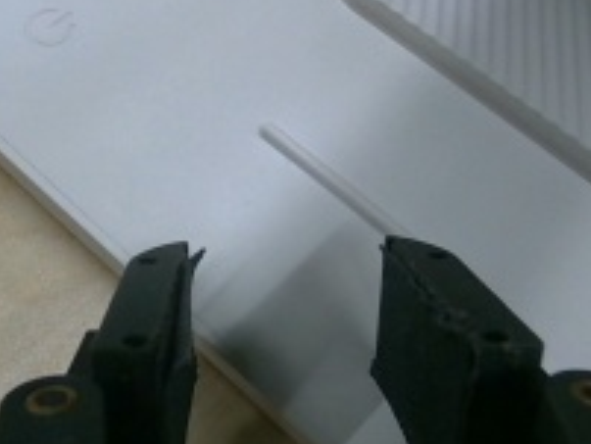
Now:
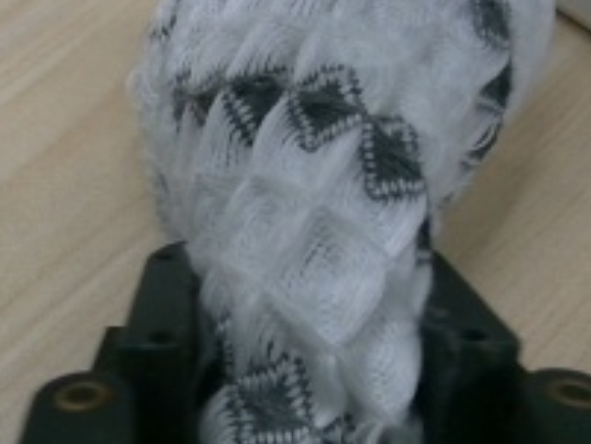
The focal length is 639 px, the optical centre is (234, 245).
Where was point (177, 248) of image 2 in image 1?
on the gripper
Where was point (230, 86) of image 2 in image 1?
out of view
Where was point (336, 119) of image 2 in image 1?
out of view
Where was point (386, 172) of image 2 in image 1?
moved
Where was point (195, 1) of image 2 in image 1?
out of view
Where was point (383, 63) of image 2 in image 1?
out of view
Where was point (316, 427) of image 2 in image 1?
out of view
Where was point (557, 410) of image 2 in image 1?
on the gripper
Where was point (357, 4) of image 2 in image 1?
out of view
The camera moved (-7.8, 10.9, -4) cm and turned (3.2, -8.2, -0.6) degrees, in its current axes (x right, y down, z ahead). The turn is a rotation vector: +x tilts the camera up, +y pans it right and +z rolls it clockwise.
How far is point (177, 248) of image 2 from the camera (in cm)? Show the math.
Match in image 1: it moves with the camera, so can't triangulate
Depth: about 9.2 cm
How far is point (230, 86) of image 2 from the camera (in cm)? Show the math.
Match in image 1: out of view, so can't triangulate
Depth: about 8.1 cm
